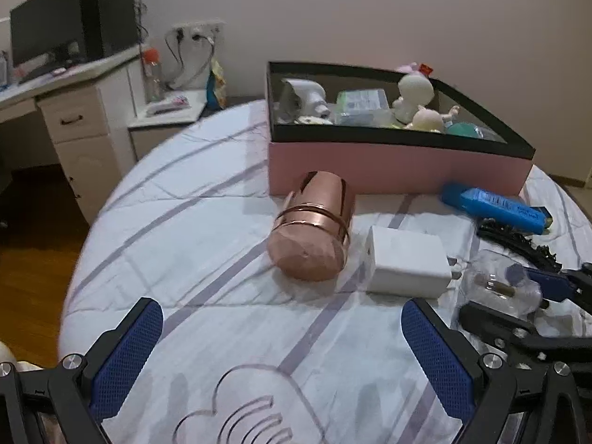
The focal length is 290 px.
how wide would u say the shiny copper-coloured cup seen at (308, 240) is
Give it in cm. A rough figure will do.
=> 4 centimeters
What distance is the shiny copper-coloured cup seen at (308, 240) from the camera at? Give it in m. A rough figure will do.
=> Somewhere near 0.15 meters.
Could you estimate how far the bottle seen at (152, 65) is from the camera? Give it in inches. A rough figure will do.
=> About 43 inches.
